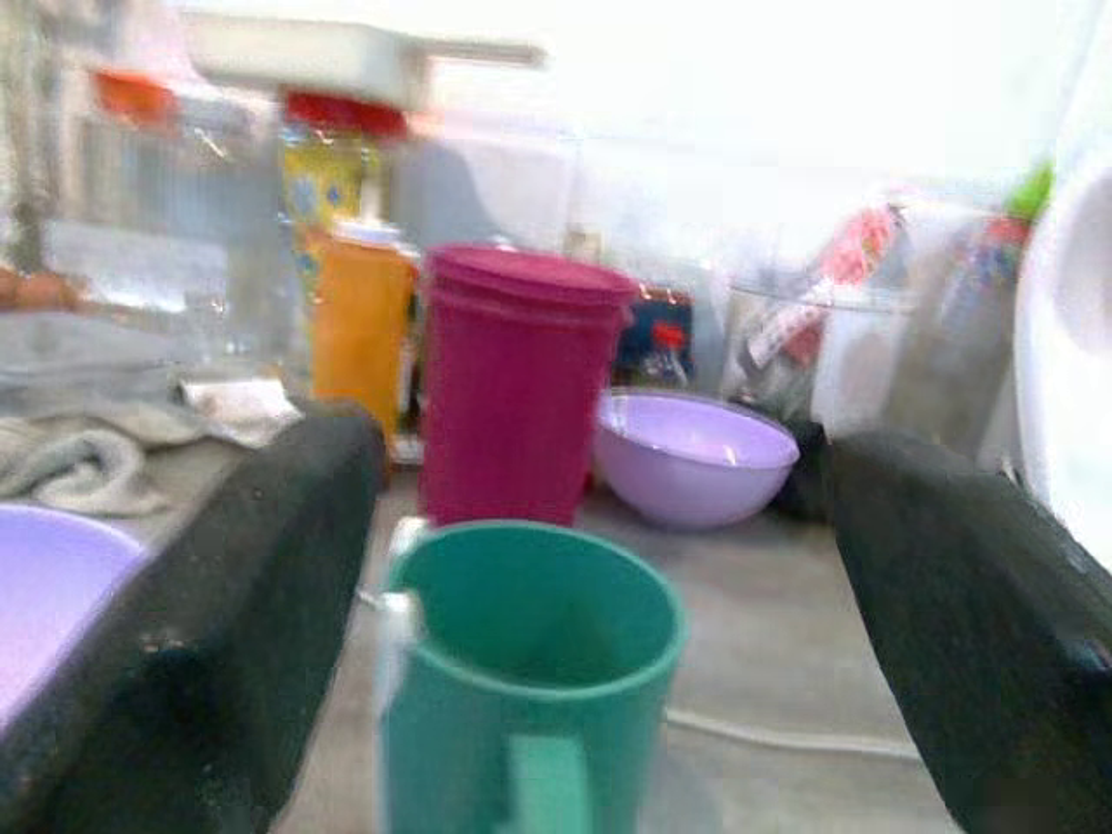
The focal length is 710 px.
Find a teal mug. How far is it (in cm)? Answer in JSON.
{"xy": [523, 699], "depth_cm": 15.2}
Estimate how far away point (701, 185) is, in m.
0.590
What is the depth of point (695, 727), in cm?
27.6
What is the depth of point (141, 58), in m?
0.661
